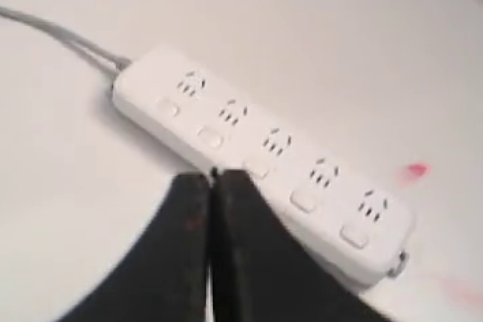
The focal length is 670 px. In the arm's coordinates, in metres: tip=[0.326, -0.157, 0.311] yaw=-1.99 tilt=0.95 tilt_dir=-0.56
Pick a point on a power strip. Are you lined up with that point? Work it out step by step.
Power strip: pixel (356, 227)
Spot straight below the gripper: below the image
Offset right in the image ~ 0.173 m
Offset up in the image ~ 0.131 m
Image right, in the arm's axes = (cos(yaw), sin(yaw)) = (cos(-1.99), sin(-1.99)) = (-0.407, -0.913)
Image up, in the arm's axes = (-sin(yaw), cos(yaw)) = (0.913, -0.407)
Move = offset right * image right + offset up * image up = 0.173 * (-0.407, -0.913) + 0.131 * (0.913, -0.407) = (0.049, -0.211) m
New position = tip + move = (0.326, -0.157) + (0.049, -0.211) = (0.375, -0.368) m
Distance to move = sqrt(0.049**2 + (-0.211)**2) = 0.217 m
Lined up (within 0.02 m)? 0.217 >= 0.02, so no
